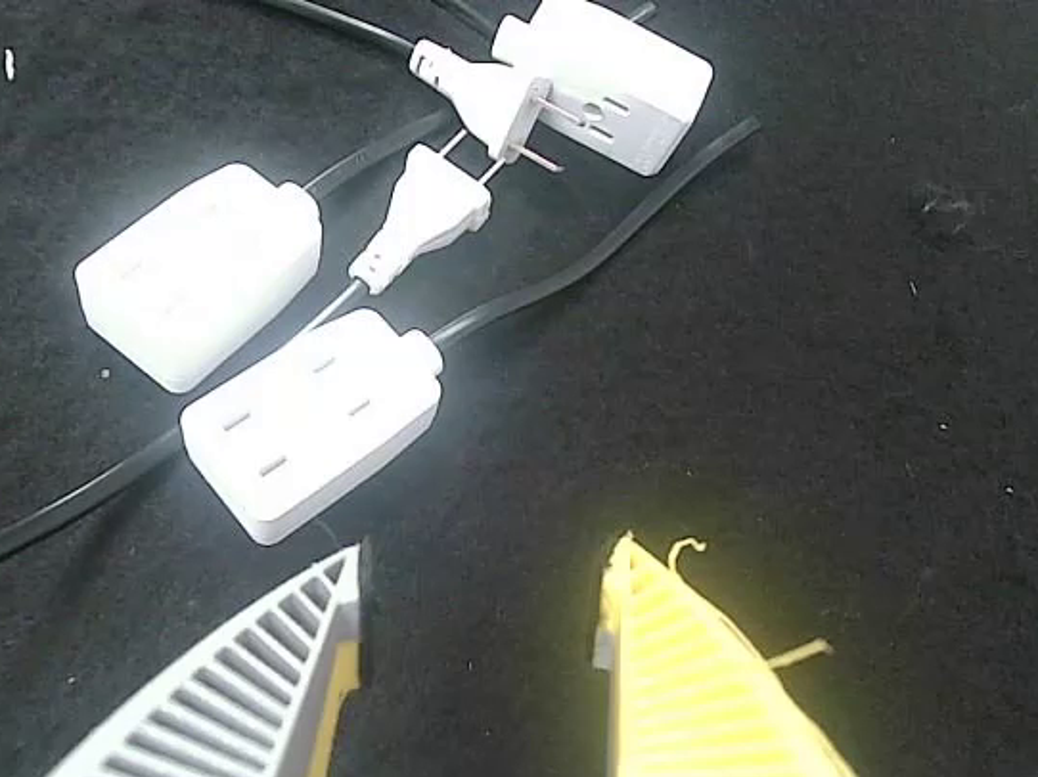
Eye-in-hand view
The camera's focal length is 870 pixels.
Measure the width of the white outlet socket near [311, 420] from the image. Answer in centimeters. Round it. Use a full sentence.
Width-wise, the white outlet socket near [311, 420] comes in at 3 centimeters.
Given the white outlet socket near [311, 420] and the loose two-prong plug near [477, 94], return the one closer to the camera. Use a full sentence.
Comparing the white outlet socket near [311, 420] with the loose two-prong plug near [477, 94], the nearer to the camera is the white outlet socket.
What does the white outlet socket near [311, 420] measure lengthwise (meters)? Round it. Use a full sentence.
The longest visible dimension of the white outlet socket near [311, 420] is 0.06 meters.
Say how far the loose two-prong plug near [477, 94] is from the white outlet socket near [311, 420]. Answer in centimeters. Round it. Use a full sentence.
The distance of the loose two-prong plug near [477, 94] from the white outlet socket near [311, 420] is about 10 centimeters.
